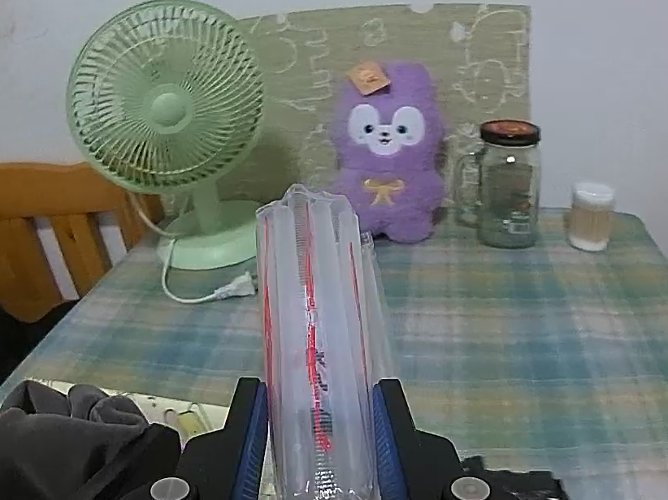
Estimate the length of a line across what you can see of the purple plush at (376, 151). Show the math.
Physical span ≈ 12.0 cm
Edges: (336, 151), (436, 151)
Span in pixels = 436 − 336 = 100 px
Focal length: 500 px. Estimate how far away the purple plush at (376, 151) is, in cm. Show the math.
Distance = focal length × physical span / span in pixels = 500 × 12.0 / 100 = 60.0 cm
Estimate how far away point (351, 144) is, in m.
0.58
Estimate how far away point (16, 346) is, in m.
0.83
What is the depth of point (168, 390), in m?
0.42
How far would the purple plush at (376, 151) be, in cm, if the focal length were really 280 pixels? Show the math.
Distance = focal length × physical span / span in pixels = 280 × 12.0 / 100 = 33.6 cm
